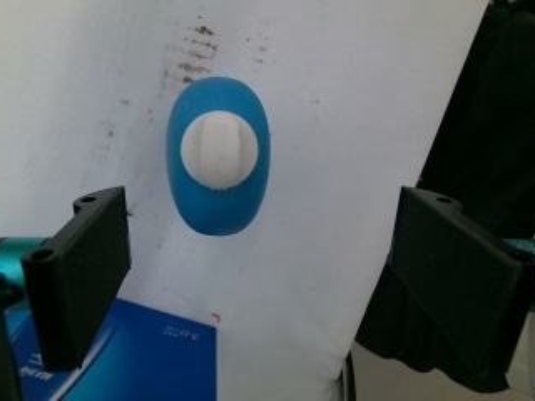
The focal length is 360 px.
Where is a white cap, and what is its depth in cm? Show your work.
Location: (219, 144)
Edges: (192, 177), (246, 122)
Apparent size = sqrt((246 - 192)^2 + (177 - 122)^2) = 77 px
Physical size ≈ 3.2 cm
Depth = focal length * physical size / apparent size = 360 * 3.2 / 77 = 15.0 cm
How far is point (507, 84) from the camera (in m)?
0.37
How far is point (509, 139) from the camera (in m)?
0.36
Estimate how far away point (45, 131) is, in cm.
33.3
